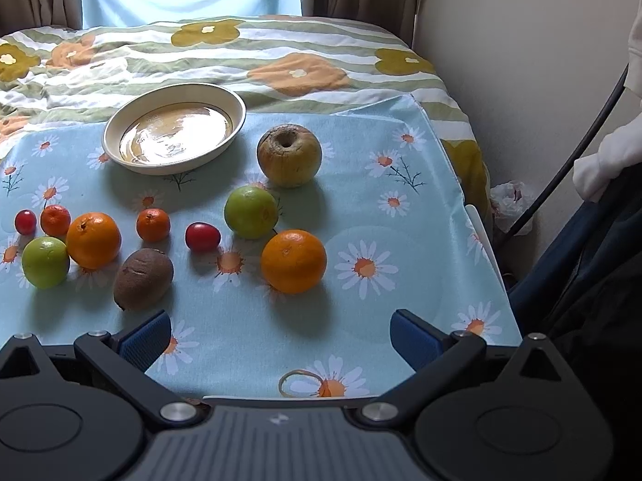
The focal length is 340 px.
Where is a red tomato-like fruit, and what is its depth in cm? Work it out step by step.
Pixel: (200, 237)
Edges: (185, 237), (220, 237)
Apparent span = 220 - 185 = 35 px
True span: about 3.5 cm
Depth = focal length * true span / apparent span = 340 * 3.5 / 35 = 34.0 cm
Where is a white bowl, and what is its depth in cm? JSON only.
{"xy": [208, 94], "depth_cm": 47.7}
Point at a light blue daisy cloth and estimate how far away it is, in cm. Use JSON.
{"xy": [382, 202], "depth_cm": 38.3}
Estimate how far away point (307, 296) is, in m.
0.310
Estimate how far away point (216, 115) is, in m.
0.467
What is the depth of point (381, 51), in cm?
103.9
